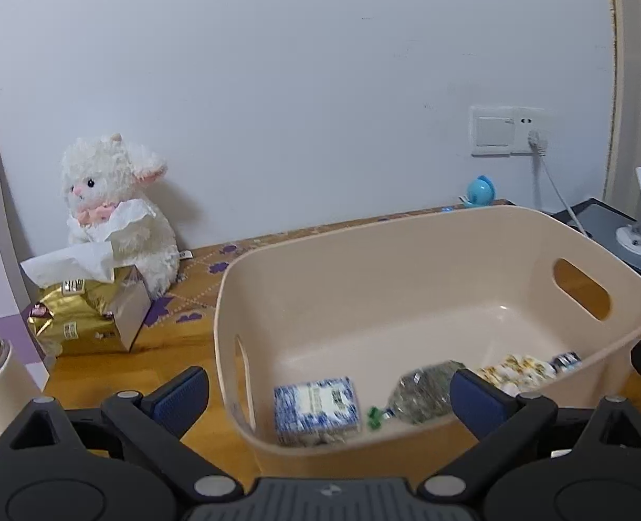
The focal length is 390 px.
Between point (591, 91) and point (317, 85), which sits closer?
point (317, 85)

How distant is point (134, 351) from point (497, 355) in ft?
1.254

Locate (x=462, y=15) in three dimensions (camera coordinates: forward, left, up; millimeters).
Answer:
(511, -222, 396)

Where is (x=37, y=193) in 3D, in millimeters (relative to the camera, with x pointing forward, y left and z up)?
(508, 459, 114)

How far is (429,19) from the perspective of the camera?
509 millimetres

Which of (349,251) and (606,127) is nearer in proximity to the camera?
(349,251)

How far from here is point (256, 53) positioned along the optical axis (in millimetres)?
496

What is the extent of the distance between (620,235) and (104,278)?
820mm

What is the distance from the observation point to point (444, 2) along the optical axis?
1.632 ft

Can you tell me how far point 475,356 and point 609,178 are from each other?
0.690 m

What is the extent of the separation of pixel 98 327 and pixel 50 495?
1.264 ft

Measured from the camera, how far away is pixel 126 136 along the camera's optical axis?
0.508 metres

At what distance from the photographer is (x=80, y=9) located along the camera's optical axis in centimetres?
39.9

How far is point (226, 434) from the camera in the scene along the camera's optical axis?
0.962ft

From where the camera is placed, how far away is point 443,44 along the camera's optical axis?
532 millimetres

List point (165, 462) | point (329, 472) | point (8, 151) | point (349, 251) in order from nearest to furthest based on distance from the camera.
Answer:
point (165, 462)
point (329, 472)
point (349, 251)
point (8, 151)

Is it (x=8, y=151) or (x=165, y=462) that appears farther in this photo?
(x=8, y=151)

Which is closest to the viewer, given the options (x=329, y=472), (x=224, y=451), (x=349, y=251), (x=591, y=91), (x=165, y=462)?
(x=165, y=462)

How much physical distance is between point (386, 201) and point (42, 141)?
570 mm

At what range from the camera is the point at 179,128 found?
0.523 meters

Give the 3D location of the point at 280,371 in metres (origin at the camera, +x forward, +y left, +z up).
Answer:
(0.347, 0.037, -0.100)

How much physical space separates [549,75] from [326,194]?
47.8cm

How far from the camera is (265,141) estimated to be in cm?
55.8
